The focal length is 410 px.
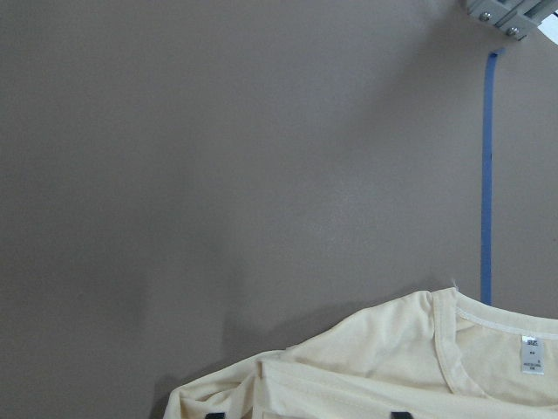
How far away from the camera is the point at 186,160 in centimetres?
24.6

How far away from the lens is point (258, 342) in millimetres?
233

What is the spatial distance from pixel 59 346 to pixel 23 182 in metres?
0.09

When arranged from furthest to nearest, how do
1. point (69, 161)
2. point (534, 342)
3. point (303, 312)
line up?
point (534, 342), point (303, 312), point (69, 161)

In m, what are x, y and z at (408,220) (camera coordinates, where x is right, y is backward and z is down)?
(0.092, -0.291, 0.006)

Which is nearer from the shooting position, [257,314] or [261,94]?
[257,314]

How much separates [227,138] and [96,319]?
0.13m

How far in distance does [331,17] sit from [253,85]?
96 millimetres

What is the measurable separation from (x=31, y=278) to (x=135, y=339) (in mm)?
60

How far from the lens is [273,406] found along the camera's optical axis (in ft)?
0.73

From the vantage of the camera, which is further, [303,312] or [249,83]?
[249,83]

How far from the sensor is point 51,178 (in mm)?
218

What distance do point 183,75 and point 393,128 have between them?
158mm

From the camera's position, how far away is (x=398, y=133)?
30.9 centimetres

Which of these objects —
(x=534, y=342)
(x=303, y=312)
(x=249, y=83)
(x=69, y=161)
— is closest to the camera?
(x=69, y=161)

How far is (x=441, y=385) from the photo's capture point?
0.863 feet

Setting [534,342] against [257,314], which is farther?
[534,342]

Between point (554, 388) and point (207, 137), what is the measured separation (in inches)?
12.00

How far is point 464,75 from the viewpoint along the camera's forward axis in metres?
0.35

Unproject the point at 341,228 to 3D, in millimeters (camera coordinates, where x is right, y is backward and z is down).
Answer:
(41, -271, 11)

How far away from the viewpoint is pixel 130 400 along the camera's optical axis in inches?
8.03

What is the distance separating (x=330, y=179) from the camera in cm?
27.7

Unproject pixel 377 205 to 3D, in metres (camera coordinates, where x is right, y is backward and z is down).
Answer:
(0.069, -0.285, -0.004)
